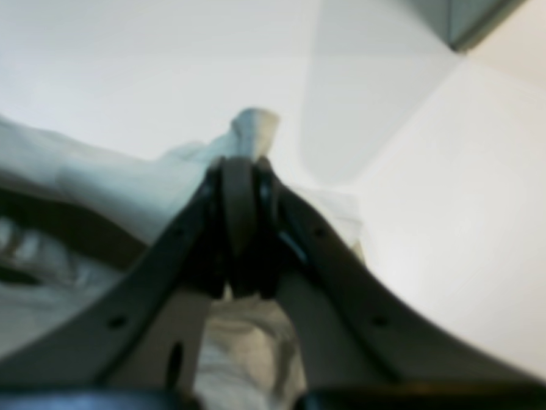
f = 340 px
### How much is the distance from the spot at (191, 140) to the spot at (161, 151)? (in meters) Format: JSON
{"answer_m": 0.028}

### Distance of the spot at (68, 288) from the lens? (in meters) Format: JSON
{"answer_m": 0.214}

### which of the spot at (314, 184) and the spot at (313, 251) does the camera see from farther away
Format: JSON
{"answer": "spot at (314, 184)"}

